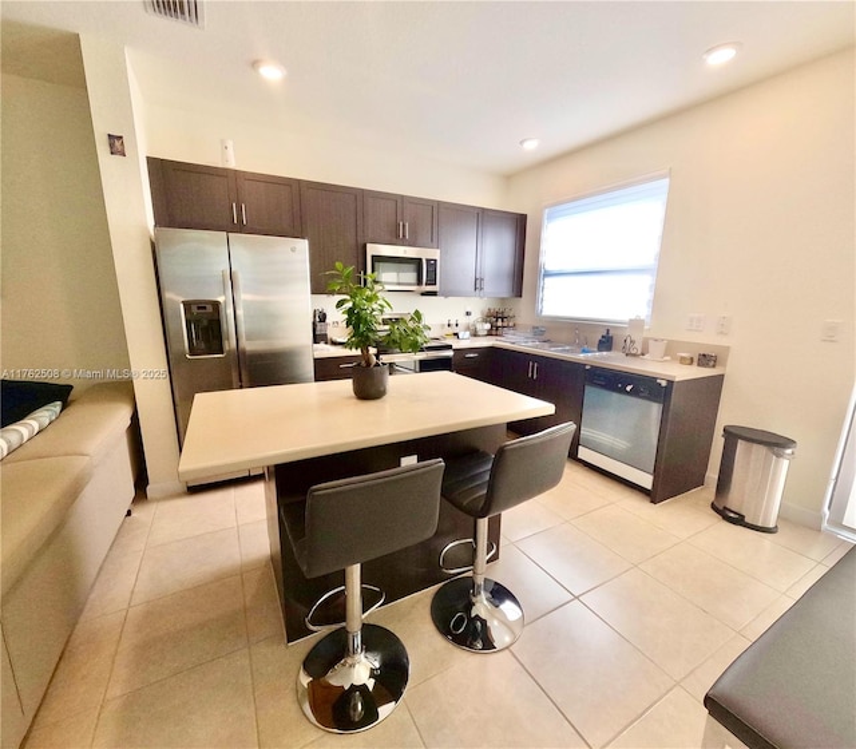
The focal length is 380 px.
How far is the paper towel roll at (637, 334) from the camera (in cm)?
317.2
